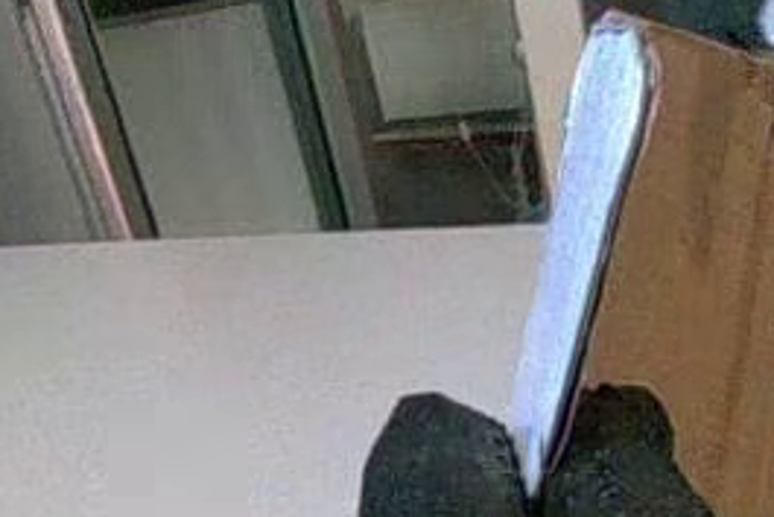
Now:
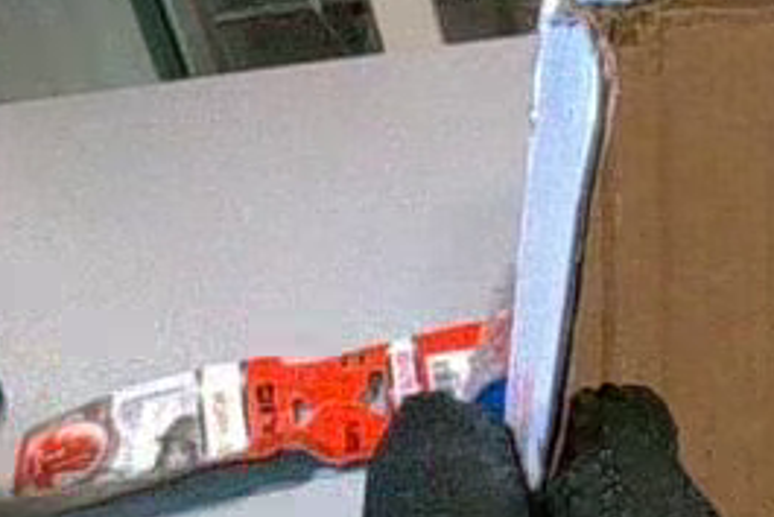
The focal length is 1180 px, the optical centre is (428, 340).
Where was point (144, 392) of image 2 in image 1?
out of view
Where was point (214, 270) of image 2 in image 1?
hidden
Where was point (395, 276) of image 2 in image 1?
hidden
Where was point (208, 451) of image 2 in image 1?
out of view
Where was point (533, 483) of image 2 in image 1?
on the gripper
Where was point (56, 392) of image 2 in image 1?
out of view
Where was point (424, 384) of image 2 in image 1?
out of view
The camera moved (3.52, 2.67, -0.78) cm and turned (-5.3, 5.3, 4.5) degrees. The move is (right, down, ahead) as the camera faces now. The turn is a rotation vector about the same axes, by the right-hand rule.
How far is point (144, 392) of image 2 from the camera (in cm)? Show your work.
In image 1: out of view, so can't triangulate
Estimated depth: about 35.3 cm
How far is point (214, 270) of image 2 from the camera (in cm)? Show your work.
In image 1: hidden, so can't triangulate
Estimated depth: about 45.0 cm
